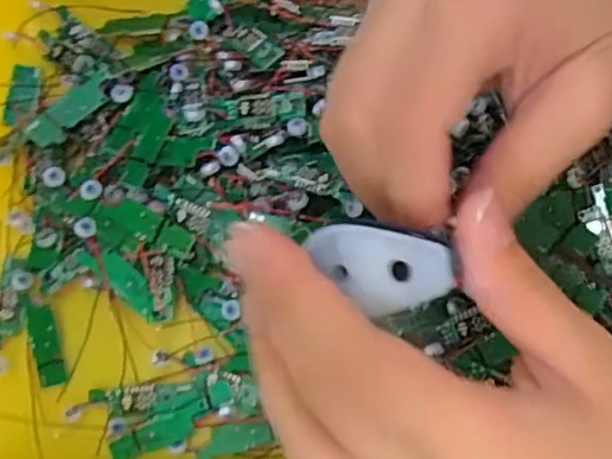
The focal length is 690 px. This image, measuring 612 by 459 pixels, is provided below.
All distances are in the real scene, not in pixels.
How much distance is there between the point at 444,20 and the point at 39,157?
0.227 metres

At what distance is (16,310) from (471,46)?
238mm

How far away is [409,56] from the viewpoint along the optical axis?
16.2cm

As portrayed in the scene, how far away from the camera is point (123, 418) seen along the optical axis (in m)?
0.293

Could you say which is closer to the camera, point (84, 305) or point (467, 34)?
point (467, 34)

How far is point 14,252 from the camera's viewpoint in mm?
324

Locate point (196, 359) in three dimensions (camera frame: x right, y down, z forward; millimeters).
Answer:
(-45, 56, 298)

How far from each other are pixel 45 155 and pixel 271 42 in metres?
0.113

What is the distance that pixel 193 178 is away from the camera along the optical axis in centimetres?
30.8

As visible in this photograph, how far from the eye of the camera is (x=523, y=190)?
0.582 feet

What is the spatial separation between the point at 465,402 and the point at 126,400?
0.188 m

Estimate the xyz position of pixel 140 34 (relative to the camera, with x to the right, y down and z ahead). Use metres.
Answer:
(-0.076, -0.092, 0.346)

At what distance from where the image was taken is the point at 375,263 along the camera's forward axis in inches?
6.14

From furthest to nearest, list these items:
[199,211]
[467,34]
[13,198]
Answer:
[13,198], [199,211], [467,34]

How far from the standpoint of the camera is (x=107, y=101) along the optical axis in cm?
32.9

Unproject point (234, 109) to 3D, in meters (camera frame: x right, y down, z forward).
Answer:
(-0.030, -0.052, 0.313)

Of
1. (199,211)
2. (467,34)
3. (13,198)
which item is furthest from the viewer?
(13,198)

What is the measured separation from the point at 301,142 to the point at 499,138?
5.33 inches

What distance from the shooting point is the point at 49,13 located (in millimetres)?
354

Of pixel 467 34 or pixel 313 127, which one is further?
pixel 313 127

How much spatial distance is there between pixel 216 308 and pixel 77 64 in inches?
5.35

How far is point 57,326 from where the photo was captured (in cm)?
30.9

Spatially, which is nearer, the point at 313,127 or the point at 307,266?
the point at 307,266
